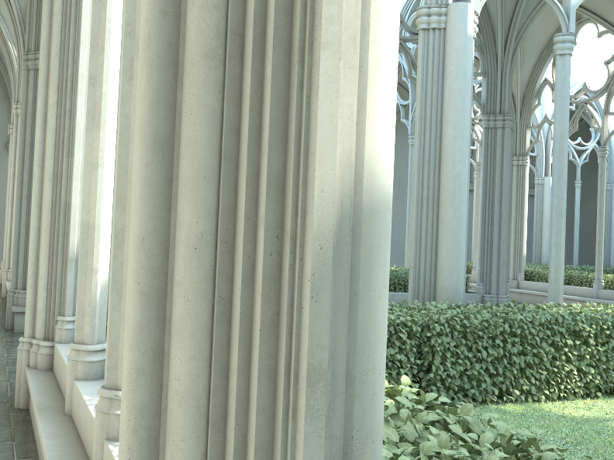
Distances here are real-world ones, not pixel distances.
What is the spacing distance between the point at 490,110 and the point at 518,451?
12.0 meters

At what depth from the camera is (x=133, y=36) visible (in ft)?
10.4

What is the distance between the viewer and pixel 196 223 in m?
1.49

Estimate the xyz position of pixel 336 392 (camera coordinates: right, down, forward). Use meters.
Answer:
(0.06, 0.35, 1.50)

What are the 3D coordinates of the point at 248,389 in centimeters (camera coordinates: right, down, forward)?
(-12, 34, 146)

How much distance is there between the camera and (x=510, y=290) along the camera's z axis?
63.1ft

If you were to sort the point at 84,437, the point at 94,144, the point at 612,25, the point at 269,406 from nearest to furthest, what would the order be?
the point at 269,406 → the point at 84,437 → the point at 94,144 → the point at 612,25

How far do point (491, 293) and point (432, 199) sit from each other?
262 inches

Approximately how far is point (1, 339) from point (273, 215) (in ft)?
28.4

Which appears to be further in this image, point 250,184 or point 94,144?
point 94,144

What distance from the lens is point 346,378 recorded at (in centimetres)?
165

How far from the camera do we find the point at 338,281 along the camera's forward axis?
1500 mm

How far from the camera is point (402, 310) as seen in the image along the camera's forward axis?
244 inches

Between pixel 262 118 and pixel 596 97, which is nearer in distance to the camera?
pixel 262 118

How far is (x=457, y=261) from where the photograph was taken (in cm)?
719

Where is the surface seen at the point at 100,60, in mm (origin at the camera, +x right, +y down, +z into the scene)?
(-1318, -1081, 4313)

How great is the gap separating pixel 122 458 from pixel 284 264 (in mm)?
592

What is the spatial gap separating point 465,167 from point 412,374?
222cm

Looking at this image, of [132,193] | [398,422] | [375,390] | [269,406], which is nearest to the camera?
[269,406]

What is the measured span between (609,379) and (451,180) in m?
2.53

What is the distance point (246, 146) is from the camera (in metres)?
1.46

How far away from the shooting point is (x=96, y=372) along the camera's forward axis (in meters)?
4.28

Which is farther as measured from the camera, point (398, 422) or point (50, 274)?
point (50, 274)
